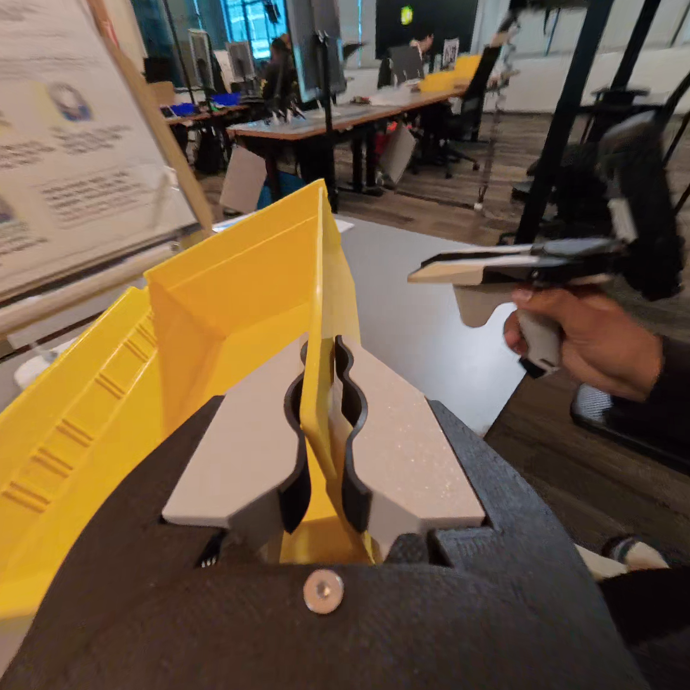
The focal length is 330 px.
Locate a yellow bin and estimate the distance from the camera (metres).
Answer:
[113, 397], 0.247 metres

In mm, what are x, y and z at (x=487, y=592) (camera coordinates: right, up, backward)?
(21, -38, -49)

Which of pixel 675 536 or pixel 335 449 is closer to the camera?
pixel 335 449

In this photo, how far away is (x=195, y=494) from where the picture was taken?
0.065 m

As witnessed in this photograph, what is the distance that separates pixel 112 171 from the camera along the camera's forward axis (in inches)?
13.89

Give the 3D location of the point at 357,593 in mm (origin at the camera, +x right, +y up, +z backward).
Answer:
(2, -38, -48)

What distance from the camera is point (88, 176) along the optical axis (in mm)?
338

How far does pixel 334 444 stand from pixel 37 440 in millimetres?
203

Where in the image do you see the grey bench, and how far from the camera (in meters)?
[413,303], 0.528 meters

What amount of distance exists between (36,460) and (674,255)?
44.4cm

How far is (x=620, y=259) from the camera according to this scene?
25.7cm

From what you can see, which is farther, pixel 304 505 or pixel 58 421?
pixel 58 421

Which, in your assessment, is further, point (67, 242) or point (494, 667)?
point (67, 242)

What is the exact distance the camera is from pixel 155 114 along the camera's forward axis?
1.278ft

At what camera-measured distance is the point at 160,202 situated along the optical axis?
0.386 metres

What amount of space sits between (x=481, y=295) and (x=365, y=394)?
237 mm

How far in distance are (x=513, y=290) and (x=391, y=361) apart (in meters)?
0.173

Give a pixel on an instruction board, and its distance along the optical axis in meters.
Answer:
(40,140), 0.314 meters

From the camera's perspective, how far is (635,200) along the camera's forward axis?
249 millimetres

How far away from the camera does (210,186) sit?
156.03 inches
